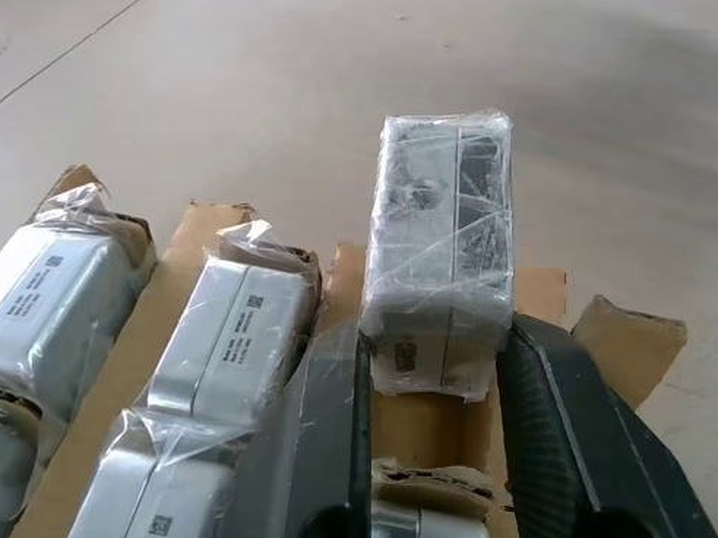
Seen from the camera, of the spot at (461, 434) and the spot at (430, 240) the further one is the spot at (461, 434).
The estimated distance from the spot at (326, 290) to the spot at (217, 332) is 3 cm.
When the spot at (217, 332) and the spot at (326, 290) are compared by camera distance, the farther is the spot at (326, 290).
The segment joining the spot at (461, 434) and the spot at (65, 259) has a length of 10 cm.
